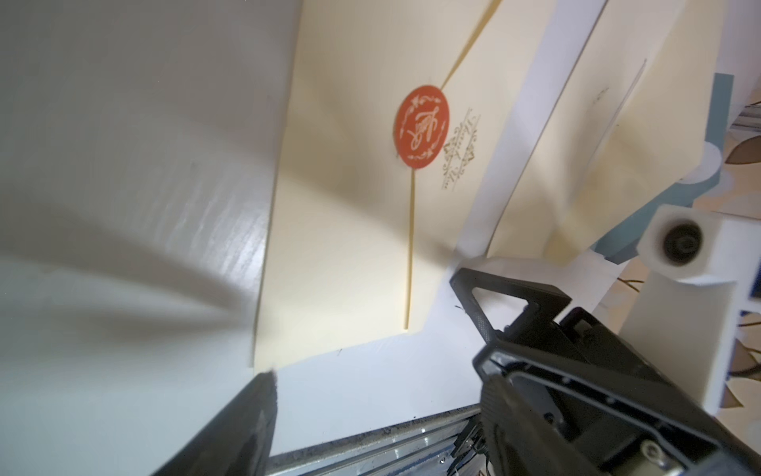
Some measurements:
Gripper pointing at the cream envelope @ (373, 50) with under 50 mm of offset from its axis?
1. No 2. Yes
1
Horizontally speaking, is the round red seal sticker @ (421, 126) right of the tool tip?
1. No 2. Yes
2
Is it an upward or downward move in the gripper's image to point at the round red seal sticker @ (421, 126)?
1. down 2. up
2
How far must I push the gripper forward so the fingertips line up with the cream envelope @ (373, 50)?
1. 64 mm 2. 44 mm 3. 92 mm
2
